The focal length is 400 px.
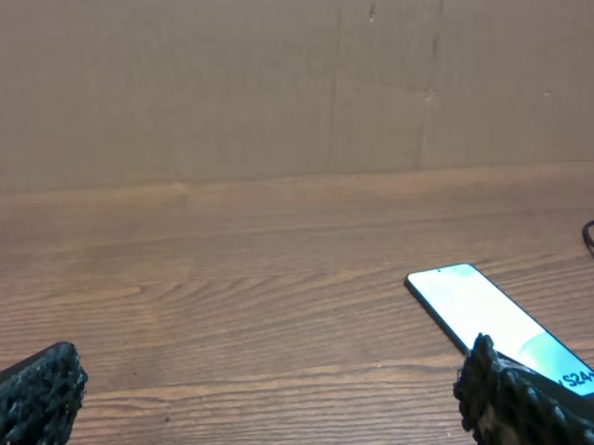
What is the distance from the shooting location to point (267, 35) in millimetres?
537

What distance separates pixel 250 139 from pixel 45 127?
28.7 cm

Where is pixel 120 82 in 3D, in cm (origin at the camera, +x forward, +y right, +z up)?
(53.2, -23.9, 19.0)

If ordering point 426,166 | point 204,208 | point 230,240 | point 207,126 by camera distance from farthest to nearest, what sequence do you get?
point 426,166
point 207,126
point 204,208
point 230,240

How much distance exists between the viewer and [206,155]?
597mm

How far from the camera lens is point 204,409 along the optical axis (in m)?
0.273

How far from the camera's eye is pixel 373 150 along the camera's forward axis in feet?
2.093

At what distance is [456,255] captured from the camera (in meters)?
0.444

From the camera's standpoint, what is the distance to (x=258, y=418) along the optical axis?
0.268 meters

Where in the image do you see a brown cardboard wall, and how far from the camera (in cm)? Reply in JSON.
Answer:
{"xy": [251, 85], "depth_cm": 56.4}

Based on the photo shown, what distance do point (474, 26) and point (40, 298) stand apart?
640 millimetres

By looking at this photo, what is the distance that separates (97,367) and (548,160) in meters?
0.737

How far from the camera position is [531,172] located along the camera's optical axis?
653 mm

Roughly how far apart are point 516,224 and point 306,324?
32.0cm

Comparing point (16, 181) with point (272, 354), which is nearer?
point (272, 354)

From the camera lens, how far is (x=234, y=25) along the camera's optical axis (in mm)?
525

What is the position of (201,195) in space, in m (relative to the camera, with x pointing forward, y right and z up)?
(0.569, -0.138, 0.038)

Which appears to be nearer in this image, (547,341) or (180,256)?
(547,341)
